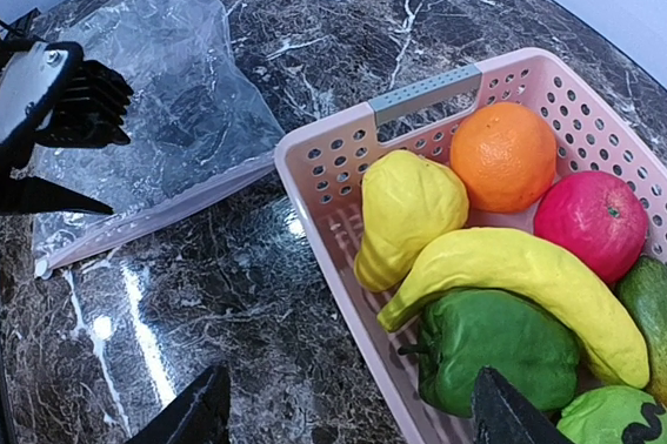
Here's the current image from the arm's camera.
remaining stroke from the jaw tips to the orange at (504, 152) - 15.6 cm.
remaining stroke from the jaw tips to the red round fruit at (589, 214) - 11.5 cm.
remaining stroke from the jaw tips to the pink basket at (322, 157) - 16.4 cm.
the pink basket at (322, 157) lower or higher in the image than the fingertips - Higher.
